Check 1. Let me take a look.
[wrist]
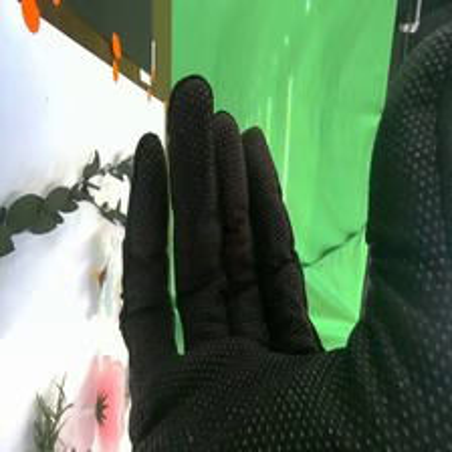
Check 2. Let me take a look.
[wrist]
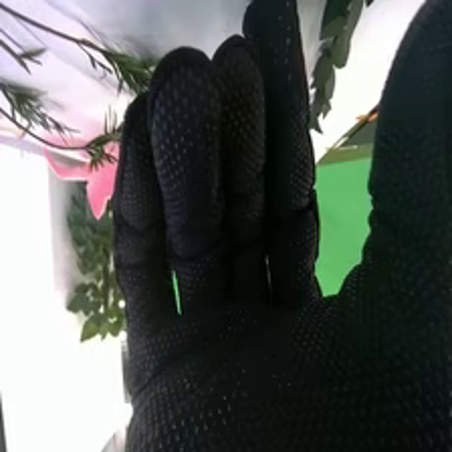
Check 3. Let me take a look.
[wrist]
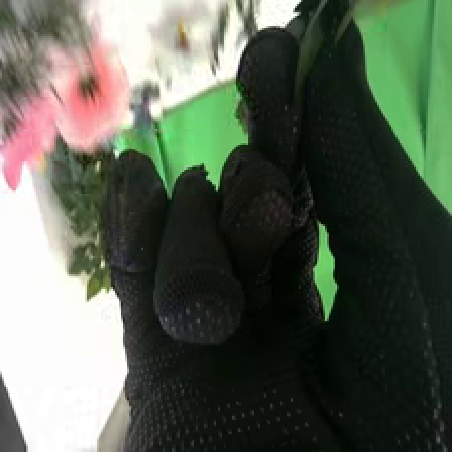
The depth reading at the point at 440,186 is 108.3 cm.
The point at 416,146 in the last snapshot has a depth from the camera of 108.5 cm.
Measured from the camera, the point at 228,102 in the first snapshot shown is 113.8 cm away.
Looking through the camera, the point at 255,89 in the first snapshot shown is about 115.1 cm away.
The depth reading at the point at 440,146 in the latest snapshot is 107.4 cm.
